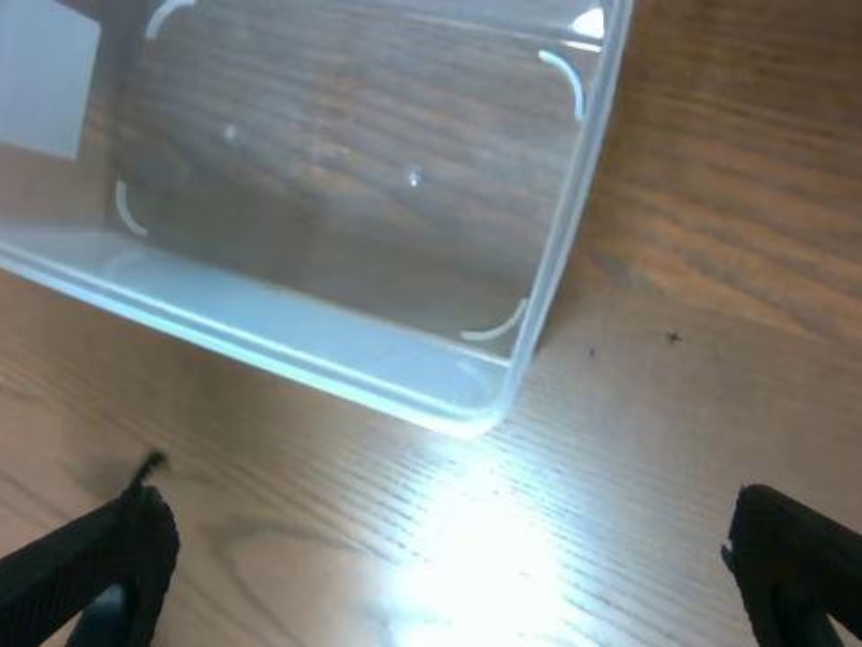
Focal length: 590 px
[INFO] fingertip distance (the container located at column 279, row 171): 284 mm.
